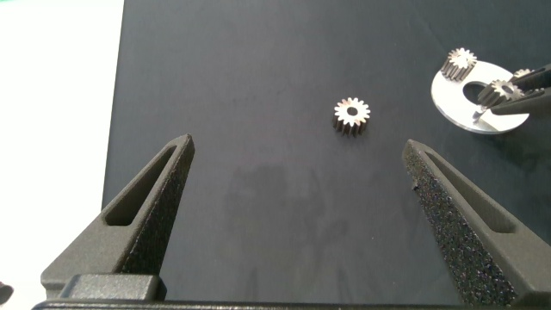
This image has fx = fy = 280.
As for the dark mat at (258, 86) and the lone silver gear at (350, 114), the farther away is the dark mat.
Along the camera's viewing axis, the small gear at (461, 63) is forty-two centimetres out.
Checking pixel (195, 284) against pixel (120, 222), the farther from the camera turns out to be pixel (195, 284).
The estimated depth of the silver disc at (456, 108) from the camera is forty-two centimetres.
